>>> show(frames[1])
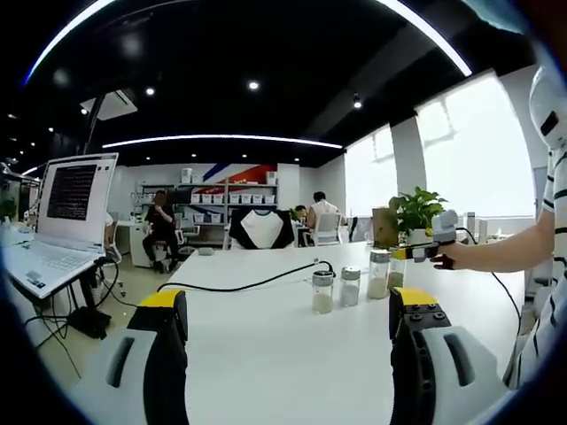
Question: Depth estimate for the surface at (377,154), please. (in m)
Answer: It's about 3.37 m away.

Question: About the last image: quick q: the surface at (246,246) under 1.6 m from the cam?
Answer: yes

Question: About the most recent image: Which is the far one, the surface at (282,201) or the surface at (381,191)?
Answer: The surface at (282,201) is more distant.

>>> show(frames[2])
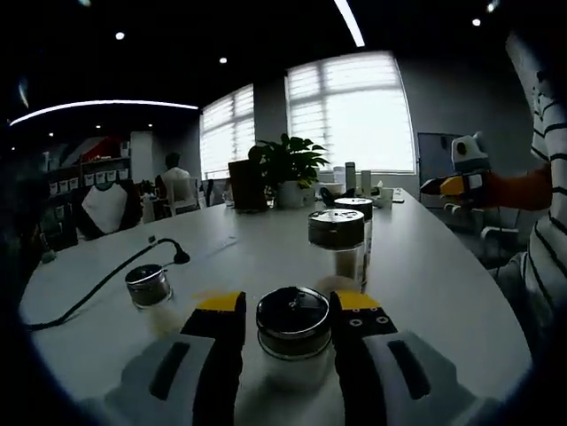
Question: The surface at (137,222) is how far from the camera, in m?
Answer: It's roughly 0.79 m from the lens.

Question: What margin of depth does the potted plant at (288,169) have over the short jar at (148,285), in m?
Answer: Something like 0.76 m.

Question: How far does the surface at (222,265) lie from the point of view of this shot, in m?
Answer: About 0.33 m.

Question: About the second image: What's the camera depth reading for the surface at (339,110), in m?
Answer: Its depth is about 2.20 m.

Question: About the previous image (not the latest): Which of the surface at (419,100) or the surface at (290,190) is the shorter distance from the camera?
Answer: It looks like the surface at (419,100) is nearer.

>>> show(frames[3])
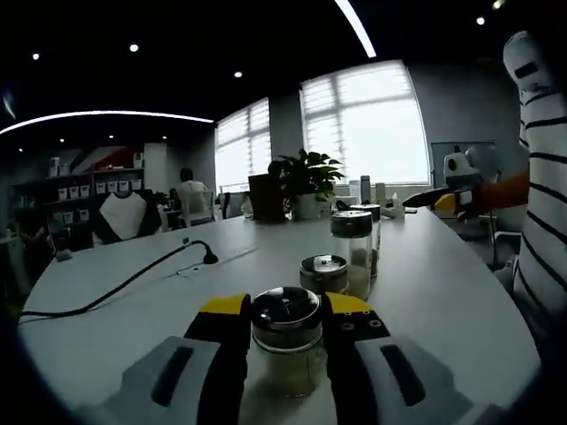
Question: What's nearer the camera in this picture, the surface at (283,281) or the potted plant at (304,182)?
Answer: That's the surface at (283,281).

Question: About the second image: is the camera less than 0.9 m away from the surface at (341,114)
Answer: no

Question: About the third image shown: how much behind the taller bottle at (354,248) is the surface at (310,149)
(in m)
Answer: The surface at (310,149) sits 2.52 m further back.

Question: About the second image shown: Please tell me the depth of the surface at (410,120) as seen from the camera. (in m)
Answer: It's about 1.75 m away.

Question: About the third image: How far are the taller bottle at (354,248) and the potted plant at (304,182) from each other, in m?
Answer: That's roughly 0.76 m.

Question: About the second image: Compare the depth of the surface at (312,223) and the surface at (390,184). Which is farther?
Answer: That's the surface at (390,184).

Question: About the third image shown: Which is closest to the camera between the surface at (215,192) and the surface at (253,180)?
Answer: The surface at (253,180) is closer to the camera.

